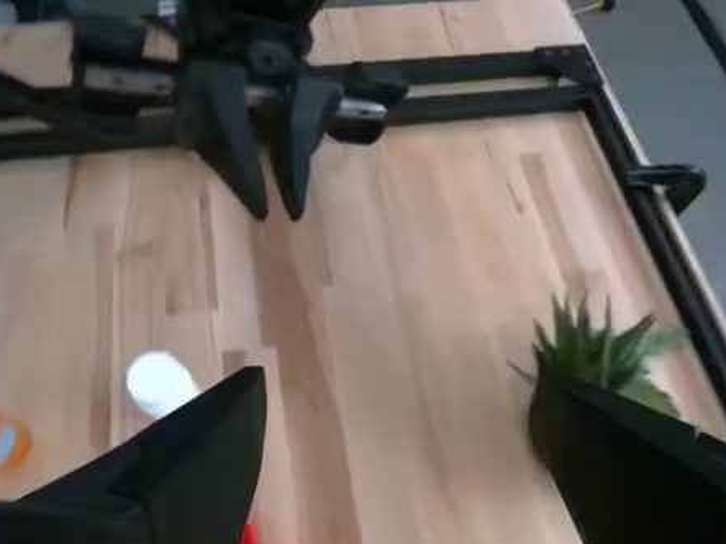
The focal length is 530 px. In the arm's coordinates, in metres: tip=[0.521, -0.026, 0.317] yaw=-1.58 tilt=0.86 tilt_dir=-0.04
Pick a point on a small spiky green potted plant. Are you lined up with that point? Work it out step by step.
Small spiky green potted plant: at (603, 351)
Going straight down, the gripper lands at: (358, 530)
Error right in the picture ≈ 0.157 m
Error up in the picture ≈ 0.098 m
Picture right, in the arm's axes = (cos(yaw), sin(yaw)) = (cos(-1.58), sin(-1.58)) = (-0.009, -1.000)
Picture up, in the arm's axes = (-sin(yaw), cos(yaw)) = (1.000, -0.009)
Move = error right × picture right + error up × picture up = 0.157 × (-0.009, -1.000) + 0.098 × (1.000, -0.009) = (0.097, -0.158) m
Goal = tip + move = (0.521, -0.026) + (0.097, -0.158) = (0.618, -0.184) m
Distance to move = √(0.097² + (-0.158)²) = 0.185 m
Lined up (within 0.02 m)? 0.185 ≥ 0.02, so no
